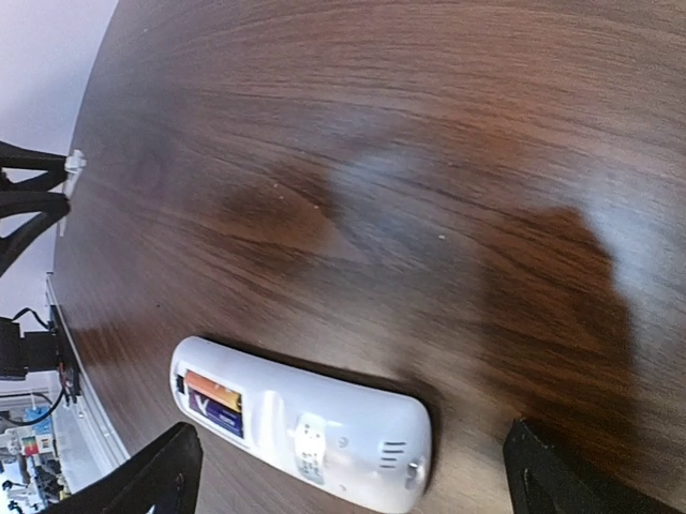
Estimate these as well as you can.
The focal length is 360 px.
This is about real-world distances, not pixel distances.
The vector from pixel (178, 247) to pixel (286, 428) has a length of 13.7 cm.
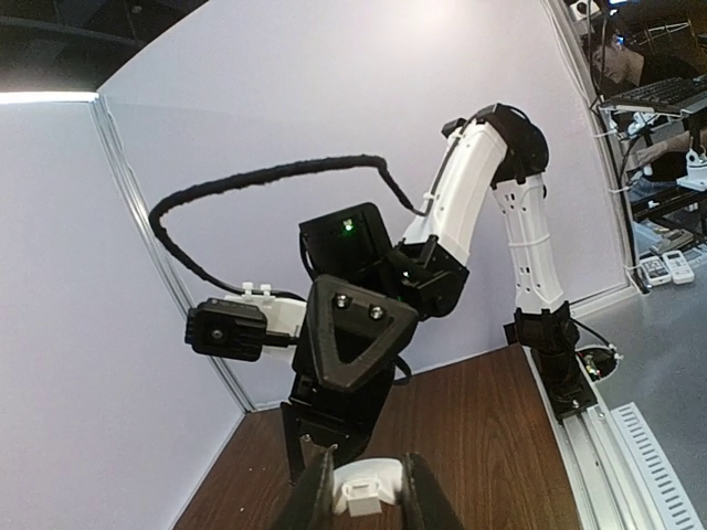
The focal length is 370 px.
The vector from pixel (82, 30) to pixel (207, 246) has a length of 273.7 cm.
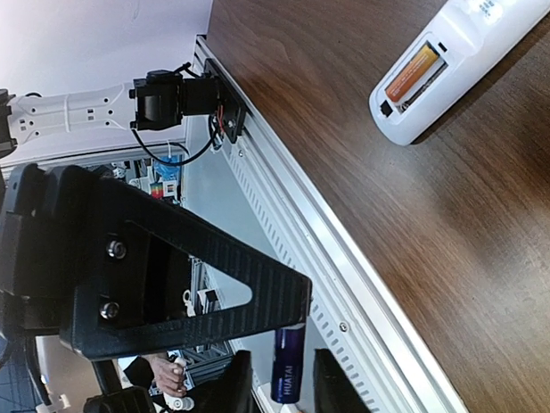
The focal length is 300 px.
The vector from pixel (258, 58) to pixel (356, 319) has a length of 32.4 cm.
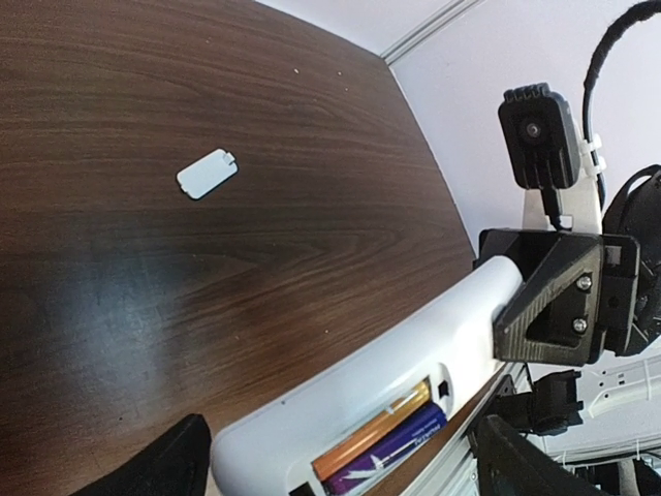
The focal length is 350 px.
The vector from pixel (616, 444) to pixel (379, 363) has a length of 77.7 cm.
